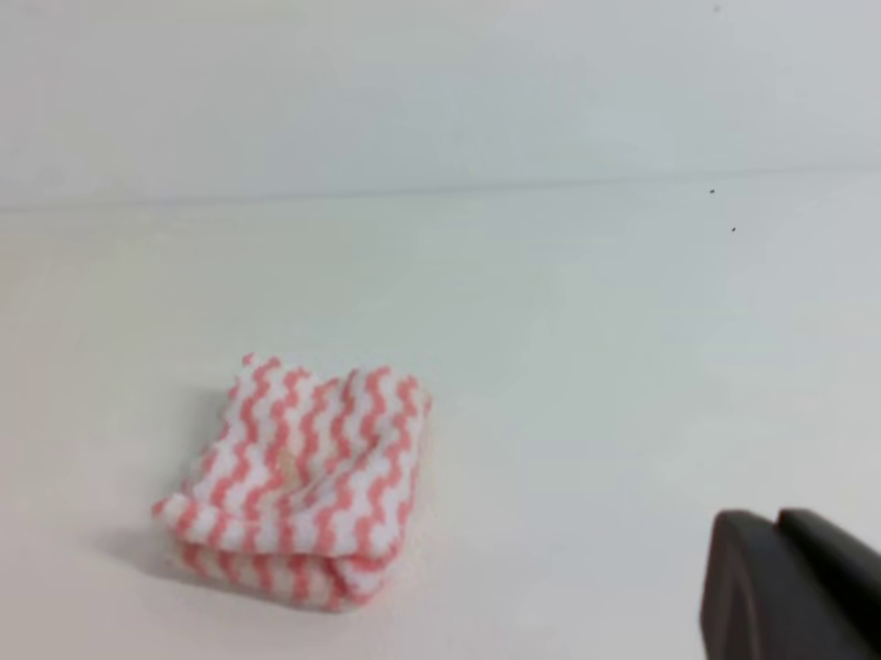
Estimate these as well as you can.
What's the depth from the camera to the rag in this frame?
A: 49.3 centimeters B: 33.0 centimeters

B: 33.0 centimeters

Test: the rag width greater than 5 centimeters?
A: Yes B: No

A: Yes

